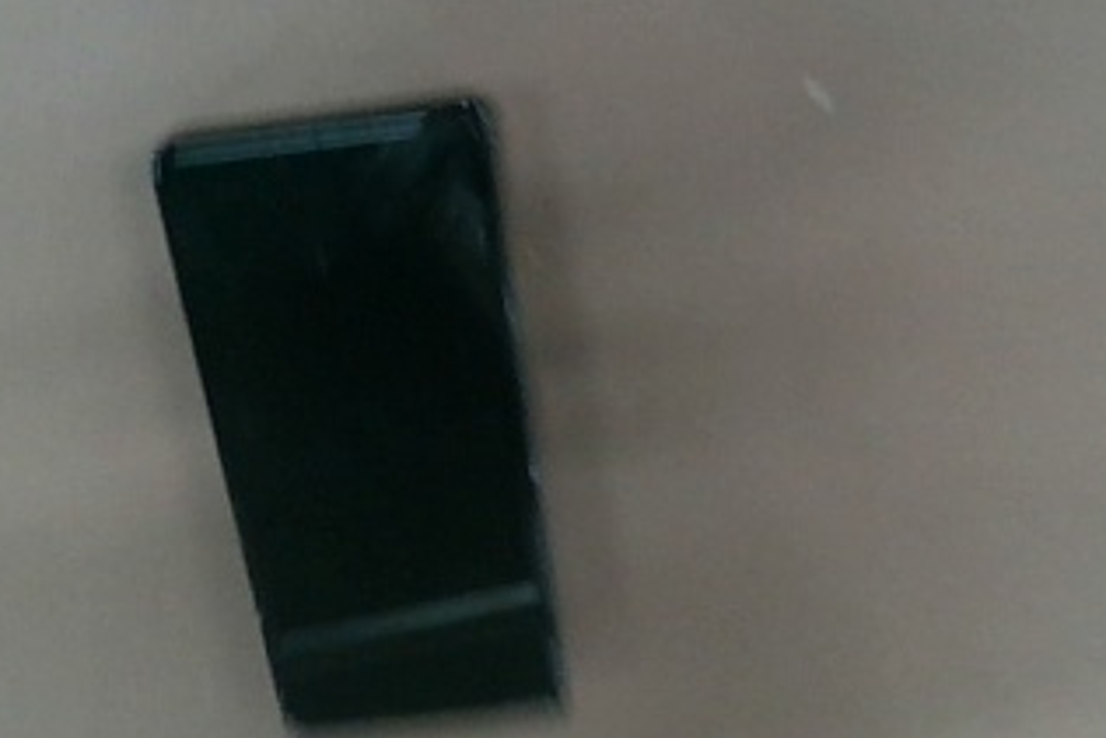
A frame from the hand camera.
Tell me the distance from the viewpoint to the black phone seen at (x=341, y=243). roughly 28.7 centimetres
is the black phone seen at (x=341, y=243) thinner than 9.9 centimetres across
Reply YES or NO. YES
